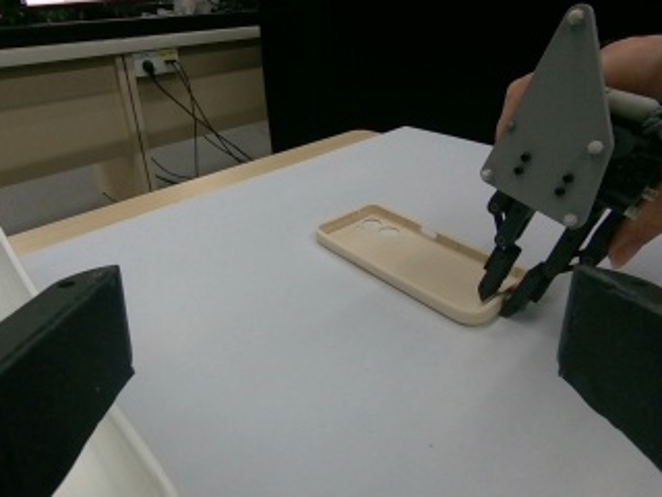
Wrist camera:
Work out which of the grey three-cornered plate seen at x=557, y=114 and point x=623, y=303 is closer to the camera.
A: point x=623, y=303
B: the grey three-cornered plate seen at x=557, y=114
A: point x=623, y=303
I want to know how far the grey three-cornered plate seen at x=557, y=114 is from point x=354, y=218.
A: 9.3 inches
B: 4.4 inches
A: 9.3 inches
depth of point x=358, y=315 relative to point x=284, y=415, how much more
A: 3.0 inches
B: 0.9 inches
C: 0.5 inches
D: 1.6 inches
A: 3.0 inches
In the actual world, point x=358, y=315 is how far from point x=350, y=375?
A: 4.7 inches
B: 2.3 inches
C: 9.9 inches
B: 2.3 inches
